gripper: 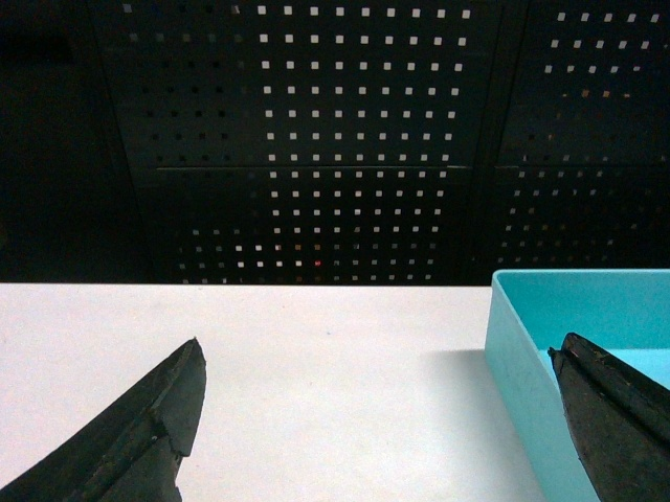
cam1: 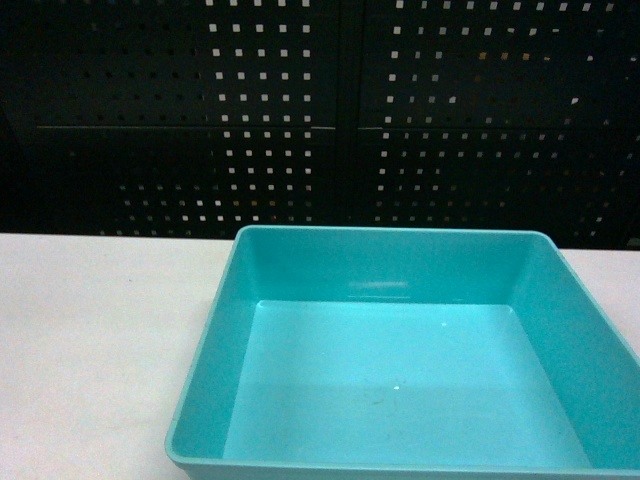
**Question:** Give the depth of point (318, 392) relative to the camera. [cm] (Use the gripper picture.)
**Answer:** 40.8 centimeters

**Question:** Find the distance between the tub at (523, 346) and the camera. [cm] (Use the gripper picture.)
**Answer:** 34.3 centimeters

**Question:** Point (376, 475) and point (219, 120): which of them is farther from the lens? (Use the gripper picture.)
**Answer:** Point (219, 120)

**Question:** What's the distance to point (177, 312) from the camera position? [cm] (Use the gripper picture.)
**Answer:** 50.5 centimeters

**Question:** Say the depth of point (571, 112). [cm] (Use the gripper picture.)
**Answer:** 71.5 centimeters

